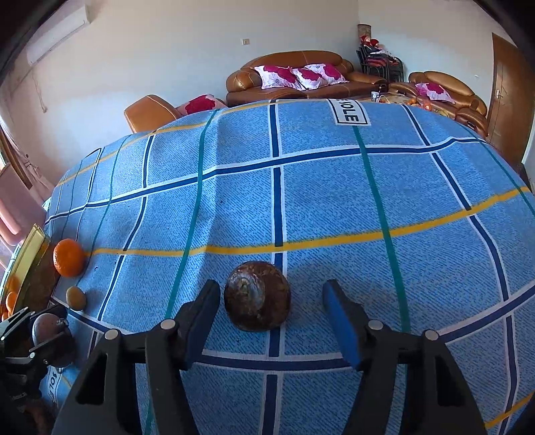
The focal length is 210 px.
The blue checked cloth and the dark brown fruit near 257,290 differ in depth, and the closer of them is the dark brown fruit.
